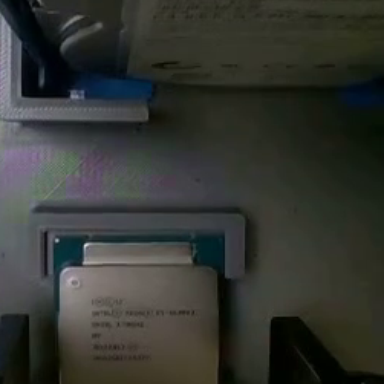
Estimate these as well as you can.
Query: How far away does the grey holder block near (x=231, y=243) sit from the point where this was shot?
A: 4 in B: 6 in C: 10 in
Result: B: 6 in
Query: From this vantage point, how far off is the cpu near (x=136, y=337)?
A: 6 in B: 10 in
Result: A: 6 in
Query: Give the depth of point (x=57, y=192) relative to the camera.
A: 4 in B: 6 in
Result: B: 6 in
